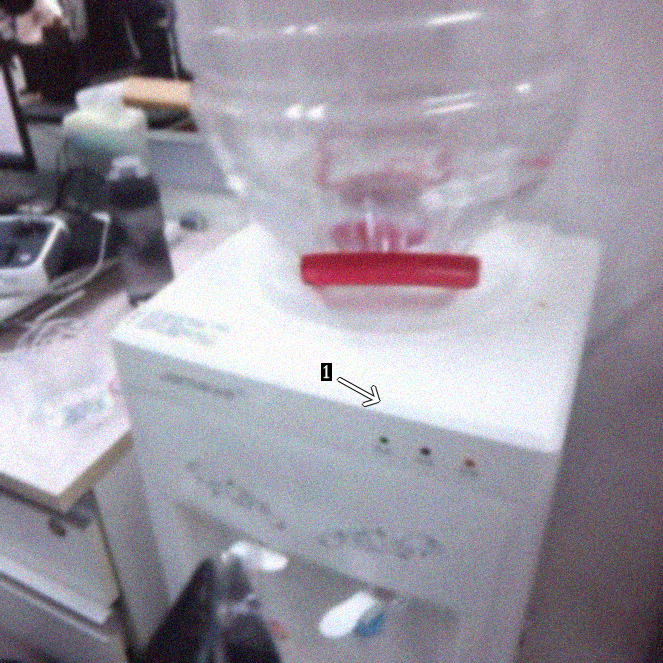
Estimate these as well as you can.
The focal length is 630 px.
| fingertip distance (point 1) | 27 cm |
